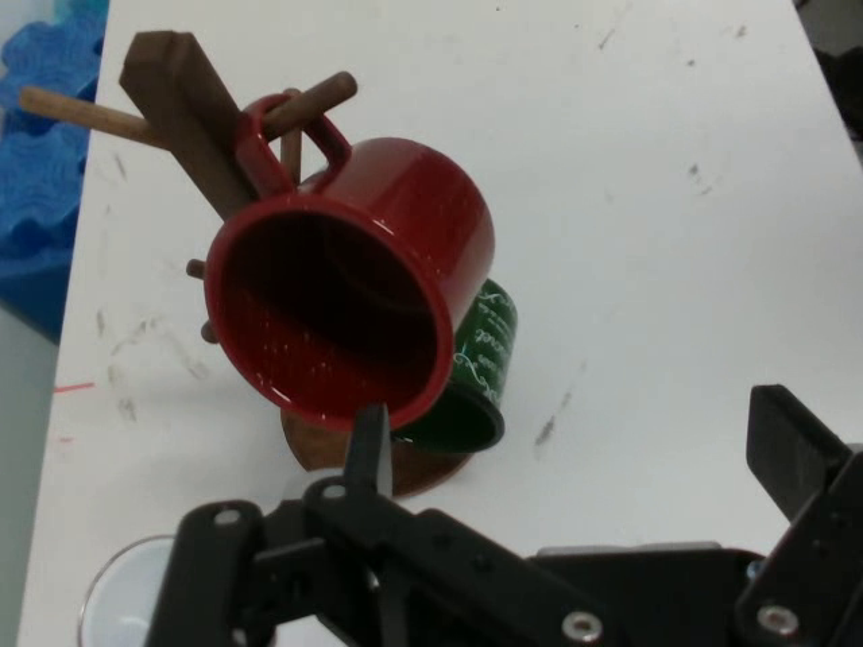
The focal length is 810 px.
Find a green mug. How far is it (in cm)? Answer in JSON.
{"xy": [463, 423], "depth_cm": 45.5}
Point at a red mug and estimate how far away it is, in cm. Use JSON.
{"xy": [343, 282], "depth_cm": 37.3}
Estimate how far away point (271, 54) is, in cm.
72.1
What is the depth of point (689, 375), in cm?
51.5
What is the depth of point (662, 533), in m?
0.474
